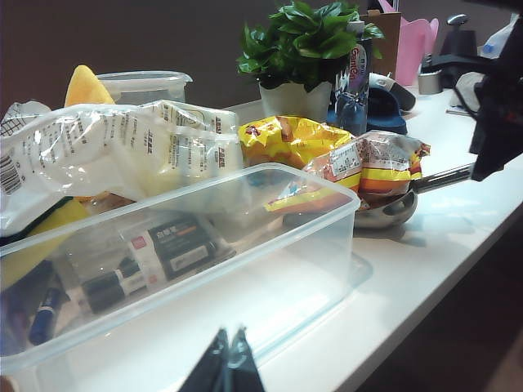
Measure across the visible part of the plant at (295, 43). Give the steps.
Real size ≈ 20.2 cm
Endpoints: (241, 39), (351, 48)
Size in pixels = √((351 − 241)² + (48 − 39)²) = 110 px
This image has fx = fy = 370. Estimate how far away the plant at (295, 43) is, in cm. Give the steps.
Distance from the camera = focal length × real size ÷ size in pixels = 370 × 20.2 ÷ 110 = 67.9 cm
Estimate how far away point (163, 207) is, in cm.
35.4
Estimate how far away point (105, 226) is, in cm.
33.2
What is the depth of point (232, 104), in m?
0.962
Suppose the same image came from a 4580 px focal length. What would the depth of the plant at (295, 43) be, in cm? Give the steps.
Distance from the camera = focal length × real size ÷ size in pixels = 4580 × 20.2 ÷ 110 = 841.1 cm
